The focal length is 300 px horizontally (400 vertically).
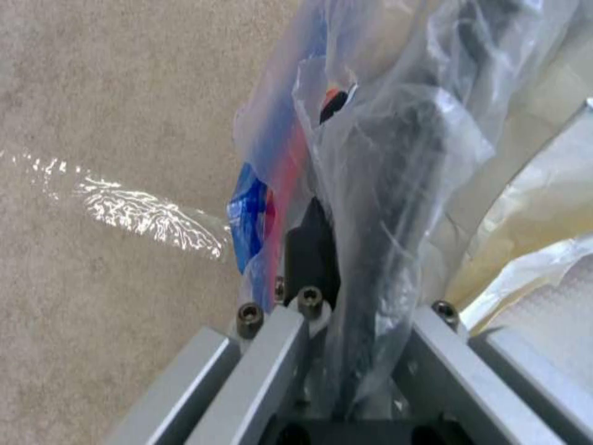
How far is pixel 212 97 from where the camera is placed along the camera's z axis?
42.5 cm

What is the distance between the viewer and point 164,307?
15.00 inches

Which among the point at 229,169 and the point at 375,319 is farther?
the point at 229,169

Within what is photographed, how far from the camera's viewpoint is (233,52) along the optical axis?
0.44m

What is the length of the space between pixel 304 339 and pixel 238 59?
41.6cm

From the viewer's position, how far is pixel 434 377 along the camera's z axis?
7.7 cm

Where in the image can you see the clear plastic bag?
[396,149]

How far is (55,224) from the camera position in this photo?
365 millimetres

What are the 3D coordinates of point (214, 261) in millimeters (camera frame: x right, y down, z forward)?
(-108, 39, 401)

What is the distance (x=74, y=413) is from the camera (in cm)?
34.8

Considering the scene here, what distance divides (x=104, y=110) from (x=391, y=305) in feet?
1.43

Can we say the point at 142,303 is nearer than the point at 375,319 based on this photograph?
No

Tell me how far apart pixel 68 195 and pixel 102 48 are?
154 millimetres

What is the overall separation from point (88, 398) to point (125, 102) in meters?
0.28

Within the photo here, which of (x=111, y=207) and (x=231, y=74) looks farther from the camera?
(x=231, y=74)

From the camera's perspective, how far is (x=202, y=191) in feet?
1.34

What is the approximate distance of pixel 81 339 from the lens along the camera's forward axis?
35.8cm

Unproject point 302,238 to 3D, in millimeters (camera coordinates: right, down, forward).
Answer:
(3, 5, 118)
